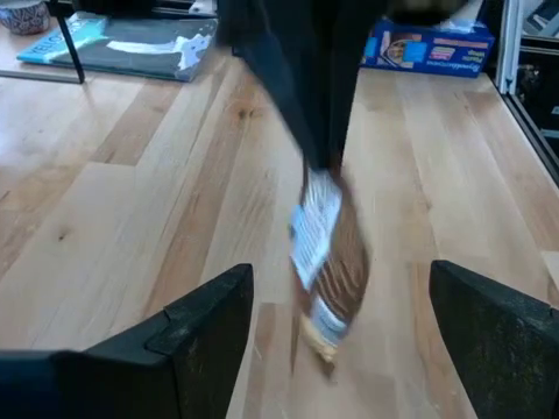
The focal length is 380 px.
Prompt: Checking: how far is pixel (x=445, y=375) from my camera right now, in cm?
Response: 22.2 centimetres

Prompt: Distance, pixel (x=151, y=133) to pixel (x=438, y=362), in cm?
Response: 32.8 centimetres

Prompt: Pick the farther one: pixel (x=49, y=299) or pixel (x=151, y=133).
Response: pixel (x=151, y=133)

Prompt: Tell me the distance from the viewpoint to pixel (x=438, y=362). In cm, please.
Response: 22.8 centimetres

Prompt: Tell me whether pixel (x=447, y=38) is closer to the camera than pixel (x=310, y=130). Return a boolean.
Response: false

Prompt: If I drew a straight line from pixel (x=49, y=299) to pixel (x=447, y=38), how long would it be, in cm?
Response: 52.2 centimetres

